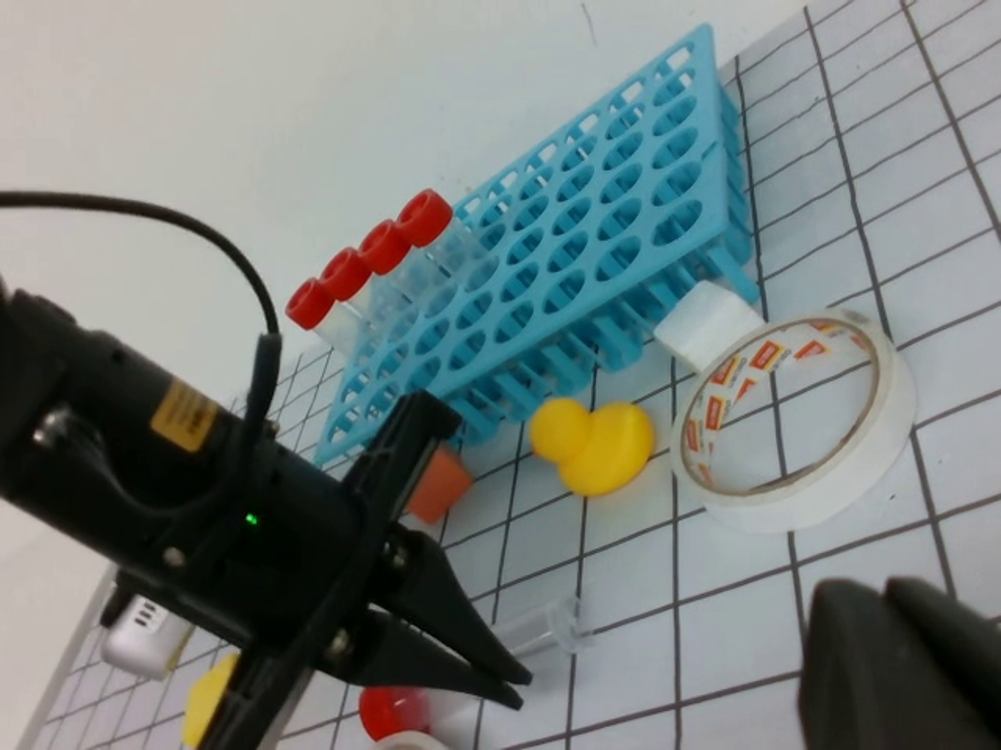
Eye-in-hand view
Which way, right or left in the image, would the yellow duck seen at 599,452 be shoved if the red cap seen at 426,217 were pushed straight into it?
[A] right
[B] left
[A] right

If a tool sweeps the yellow duck leftward in the camera image, does the yellow duck get closer to the red cap seen at 426,217?
[A] no
[B] yes
[B] yes

